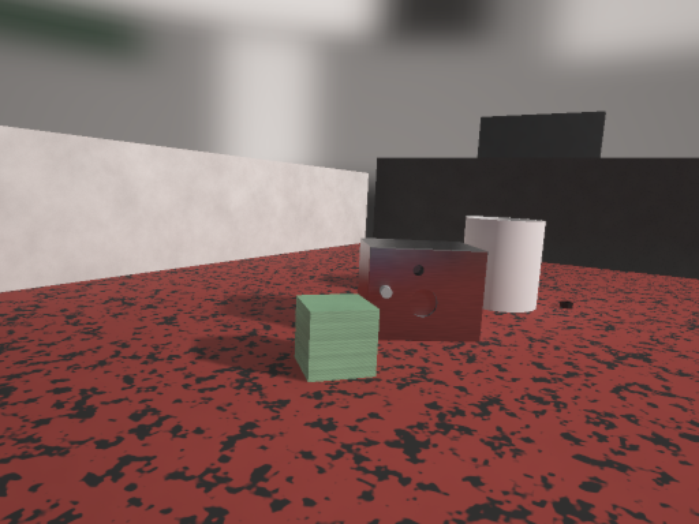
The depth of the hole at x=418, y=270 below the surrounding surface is 1.3 centimetres.
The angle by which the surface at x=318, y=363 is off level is 90°.
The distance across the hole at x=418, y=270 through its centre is 0.9 centimetres.
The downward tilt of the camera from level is 9°.
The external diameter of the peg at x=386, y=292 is 0.9 centimetres.
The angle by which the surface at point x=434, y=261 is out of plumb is 0°.
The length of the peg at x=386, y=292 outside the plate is 0.9 centimetres.
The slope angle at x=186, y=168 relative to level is 90°.
